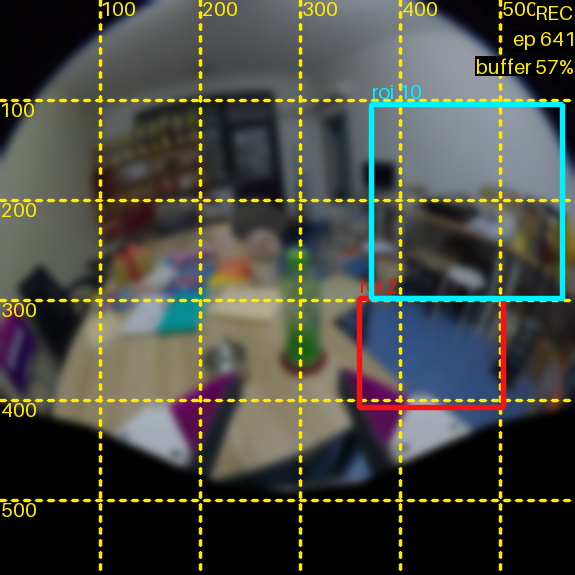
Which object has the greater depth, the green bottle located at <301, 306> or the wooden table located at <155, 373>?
wooden table
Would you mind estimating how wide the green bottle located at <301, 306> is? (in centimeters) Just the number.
5.3
